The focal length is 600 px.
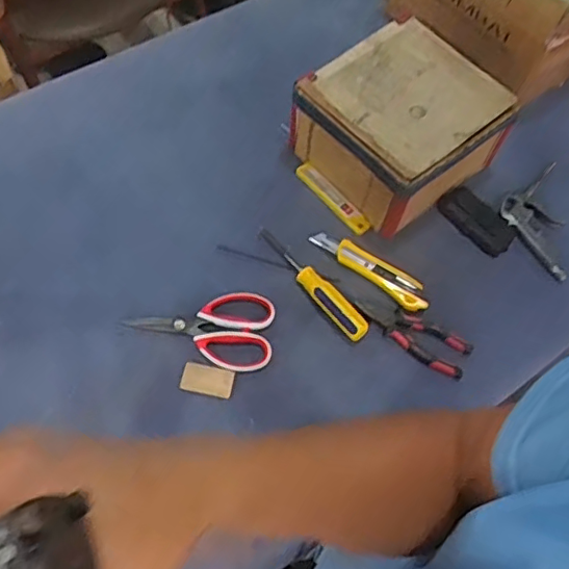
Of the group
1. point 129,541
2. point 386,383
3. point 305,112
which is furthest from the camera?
point 305,112

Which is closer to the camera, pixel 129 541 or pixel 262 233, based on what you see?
pixel 129 541

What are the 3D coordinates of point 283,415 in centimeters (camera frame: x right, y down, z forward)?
(-0.1, 15.6, 71.6)

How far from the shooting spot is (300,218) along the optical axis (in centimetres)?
82.8

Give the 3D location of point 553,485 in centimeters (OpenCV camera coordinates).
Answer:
(11.8, 8.8, 26.7)

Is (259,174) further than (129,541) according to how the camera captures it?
Yes

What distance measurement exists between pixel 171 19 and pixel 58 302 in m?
1.674

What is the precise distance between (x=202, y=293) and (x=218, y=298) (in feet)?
0.127

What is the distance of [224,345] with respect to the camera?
2.456 feet

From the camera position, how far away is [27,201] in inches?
33.66

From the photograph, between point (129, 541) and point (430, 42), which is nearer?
point (129, 541)

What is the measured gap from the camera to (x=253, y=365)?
73.9 centimetres

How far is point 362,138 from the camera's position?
76.0 cm

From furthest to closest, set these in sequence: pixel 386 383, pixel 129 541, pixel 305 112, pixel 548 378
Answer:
pixel 305 112, pixel 386 383, pixel 548 378, pixel 129 541

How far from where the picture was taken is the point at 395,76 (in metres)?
0.816

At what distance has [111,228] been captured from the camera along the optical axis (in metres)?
0.827

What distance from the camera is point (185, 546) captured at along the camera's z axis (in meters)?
0.231

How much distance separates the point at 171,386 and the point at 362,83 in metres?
0.470

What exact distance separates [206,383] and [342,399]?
16.5 cm

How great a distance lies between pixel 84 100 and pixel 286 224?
0.359m

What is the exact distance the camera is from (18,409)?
69.9cm

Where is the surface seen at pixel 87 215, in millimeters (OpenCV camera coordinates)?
(-277, -97, 845)

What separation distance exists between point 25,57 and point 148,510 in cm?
159.2
